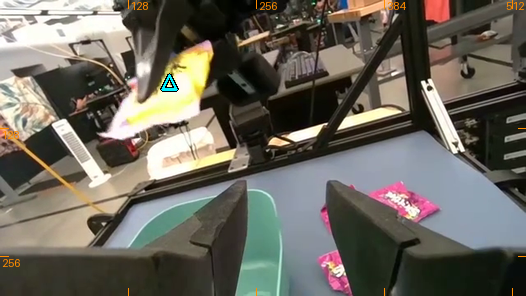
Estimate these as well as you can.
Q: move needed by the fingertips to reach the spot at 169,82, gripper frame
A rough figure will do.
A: Left 8 centimeters, then up 4 centimeters, then forward 9 centimeters
